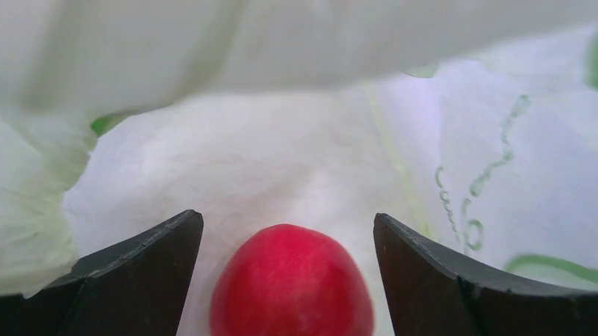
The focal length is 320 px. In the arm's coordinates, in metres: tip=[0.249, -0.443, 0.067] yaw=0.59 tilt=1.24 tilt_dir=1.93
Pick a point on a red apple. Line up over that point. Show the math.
Red apple: pixel (292, 294)
Where the gripper would land: (238, 229)
Gap right in the picture ≈ 0.002 m
Gap up in the picture ≈ -0.034 m
Picture right, in the arm's axes = (cos(yaw), sin(yaw)) = (cos(0.59), sin(0.59)) = (0.831, 0.556)
Picture up, in the arm's axes = (-sin(yaw), cos(yaw)) = (-0.556, 0.831)
Move = gap right * picture right + gap up * picture up = 0.002 * (0.831, 0.556) + (-0.034) * (-0.556, 0.831) = (0.021, -0.027) m
Target = tip + move = (0.249, -0.443) + (0.021, -0.027) = (0.270, -0.470) m
Length of the move = sqrt(0.021^2 + (-0.027)^2) = 0.034 m
Lined up to begin with (within 0.02 m)? 0.034 >= 0.02, so no
